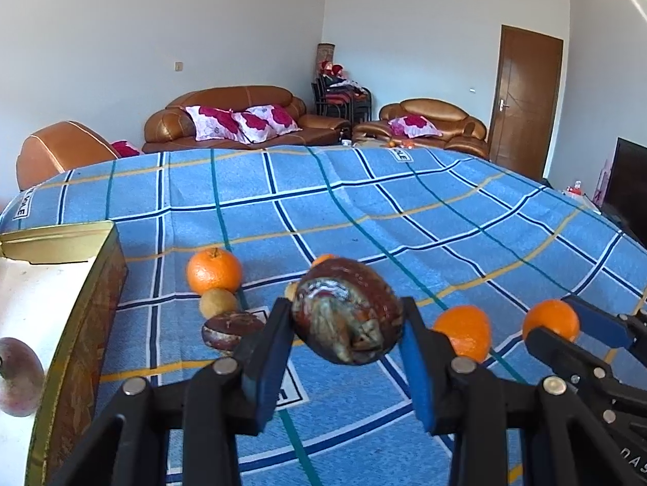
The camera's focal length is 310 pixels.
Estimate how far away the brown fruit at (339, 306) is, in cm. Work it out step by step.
True size ≈ 3.8 cm
Endpoints: (305, 274), (387, 352)
Apparent size = sqrt((387 - 305)^2 + (352 - 274)^2) = 113 px
Depth = focal length * true size / apparent size = 310 * 3.8 / 113 = 10.4 cm
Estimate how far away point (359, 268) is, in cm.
10.5
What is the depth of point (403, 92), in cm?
393.2
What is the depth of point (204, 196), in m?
0.373
